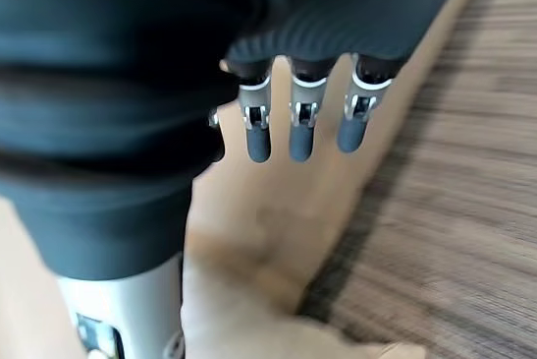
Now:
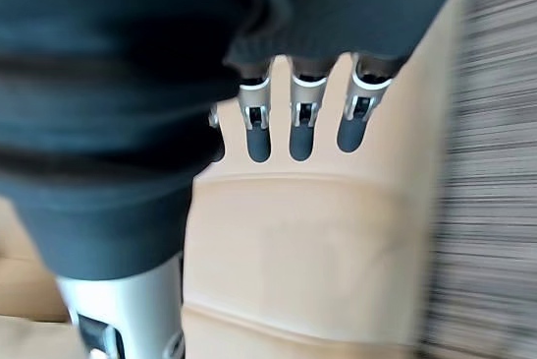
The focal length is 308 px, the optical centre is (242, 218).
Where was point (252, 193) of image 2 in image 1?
hidden
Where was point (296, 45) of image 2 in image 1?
on the gripper
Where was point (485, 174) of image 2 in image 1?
[465, 138]
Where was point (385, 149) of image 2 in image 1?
hidden
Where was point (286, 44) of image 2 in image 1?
on the gripper
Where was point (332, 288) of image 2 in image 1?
hidden
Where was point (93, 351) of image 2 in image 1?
on the gripper
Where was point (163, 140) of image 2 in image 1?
on the gripper
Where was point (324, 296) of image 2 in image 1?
hidden
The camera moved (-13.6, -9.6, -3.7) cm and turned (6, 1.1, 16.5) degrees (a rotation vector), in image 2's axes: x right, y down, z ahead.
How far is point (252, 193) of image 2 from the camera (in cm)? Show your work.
Same point in image 1: hidden, so can't triangulate
Depth by eye: about 40.9 cm
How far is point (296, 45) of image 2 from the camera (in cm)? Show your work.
Same point in image 1: it moves with the camera, so can't triangulate
Depth by eye: about 7.3 cm
